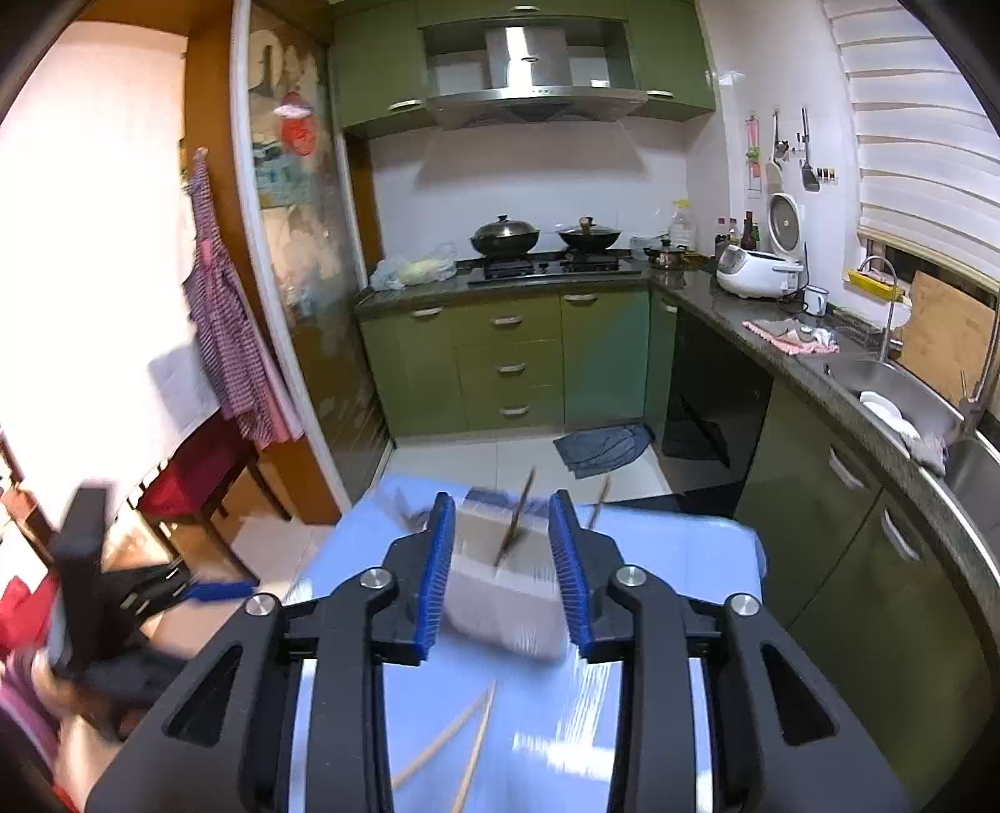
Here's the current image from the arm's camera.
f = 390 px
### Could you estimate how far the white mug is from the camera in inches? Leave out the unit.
37.1

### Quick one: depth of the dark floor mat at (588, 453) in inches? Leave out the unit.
70.2

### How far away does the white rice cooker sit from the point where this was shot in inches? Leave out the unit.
42.1

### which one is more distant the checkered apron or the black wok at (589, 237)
black wok

